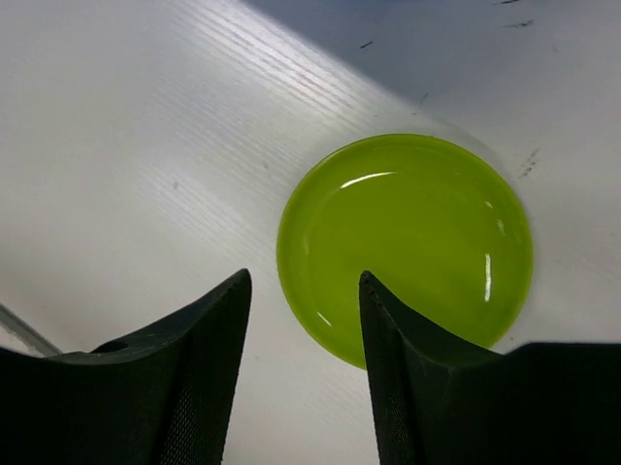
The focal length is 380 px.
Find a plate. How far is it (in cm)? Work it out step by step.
Pixel: (408, 208)
Endpoints: (277, 266), (528, 225)
Span in the image = sqrt((528 - 277)^2 + (266 - 225)^2) = 254 px
Actual span ≈ 15.2 cm
Distance = focal length * actual span / span in the image = 380 * 15.2 / 254 = 22.7 cm
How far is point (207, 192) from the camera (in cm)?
26.9
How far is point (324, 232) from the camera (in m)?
0.249
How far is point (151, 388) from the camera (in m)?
0.062
